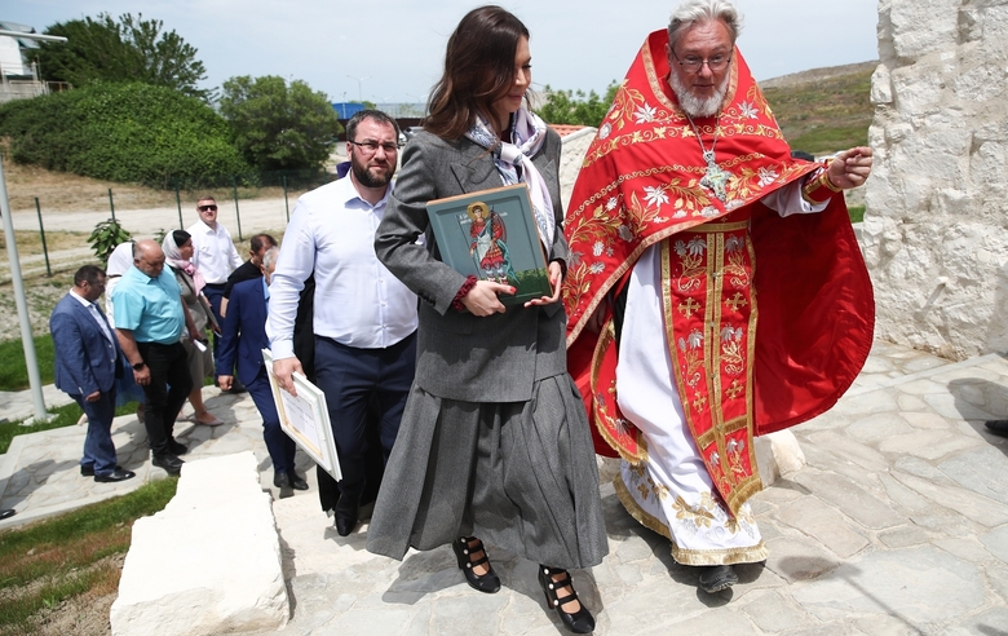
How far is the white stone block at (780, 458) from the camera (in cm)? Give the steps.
Opposite edges: (757, 437), (770, 485)
True size ≈ 24.3 cm
Size in the image = sqrt((770 - 757)^2 + (485 - 437)^2) = 50 px
Focal length ≈ 760 px
Depth = focal length * true size / size in the image = 760 * 24.3 / 50 = 369.4 cm
